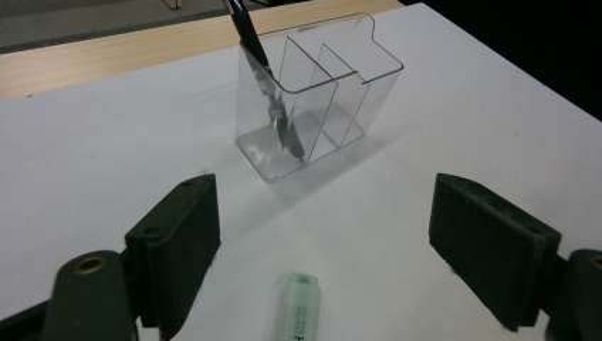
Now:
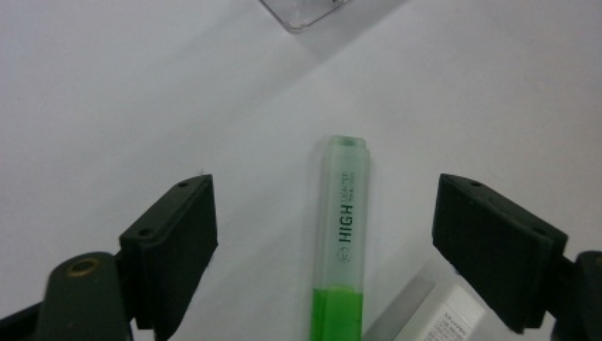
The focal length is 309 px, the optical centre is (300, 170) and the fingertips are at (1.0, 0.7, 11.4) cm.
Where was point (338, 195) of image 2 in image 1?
[293, 326]
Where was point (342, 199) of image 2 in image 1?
[296, 331]
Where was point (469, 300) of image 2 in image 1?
out of view
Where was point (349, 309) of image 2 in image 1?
out of view
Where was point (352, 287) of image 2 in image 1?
out of view
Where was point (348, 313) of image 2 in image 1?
out of view
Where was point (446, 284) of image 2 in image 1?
out of view
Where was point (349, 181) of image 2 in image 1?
[303, 314]
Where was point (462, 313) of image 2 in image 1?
out of view
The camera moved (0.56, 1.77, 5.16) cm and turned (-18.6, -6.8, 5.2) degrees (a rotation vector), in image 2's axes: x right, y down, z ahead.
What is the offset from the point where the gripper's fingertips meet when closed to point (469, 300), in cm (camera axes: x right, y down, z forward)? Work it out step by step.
Match in image 1: out of view, so can't triangulate
Depth by eye ~ 14.2 cm
Right of the camera = (x - centre x) * depth / focal length = (469 - 300) * 14.2 / 309 = 7.8 cm
Down from the camera = (y - centre y) * depth / focal length = (300 - 170) * 14.2 / 309 = 6.0 cm
Offset = (right, down, depth) - fingertips = (7.8, 6.0, 14.2) - (1.0, 0.7, 11.4) = (6.8, 5.3, 2.8) cm
Between the fingers? no
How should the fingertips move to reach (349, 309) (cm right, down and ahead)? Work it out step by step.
Match in image 1: out of view, so can't triangulate
Depth by eye ~ 14.4 cm
Right of the camera = (x - centre x) * depth / focal length = (349 - 300) * 14.4 / 309 = 2.3 cm
Down from the camera = (y - centre y) * depth / focal length = (309 - 170) * 14.4 / 309 = 6.5 cm
Offset = (right, down, depth) - fingertips = (2.3, 6.5, 14.4) - (1.0, 0.7, 11.4) = (1.3, 5.8, 3.0) cm
Between the fingers? no
